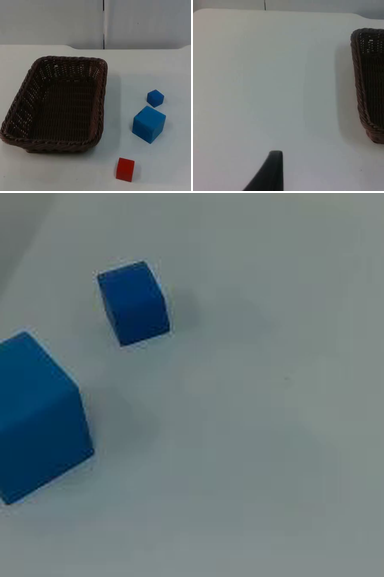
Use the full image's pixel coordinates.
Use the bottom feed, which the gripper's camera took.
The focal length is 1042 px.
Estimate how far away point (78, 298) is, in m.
0.587
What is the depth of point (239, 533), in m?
0.477
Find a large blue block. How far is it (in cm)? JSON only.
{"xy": [12, 416], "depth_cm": 46.1}
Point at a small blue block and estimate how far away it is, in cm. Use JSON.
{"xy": [132, 305], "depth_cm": 54.3}
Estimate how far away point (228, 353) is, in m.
0.553
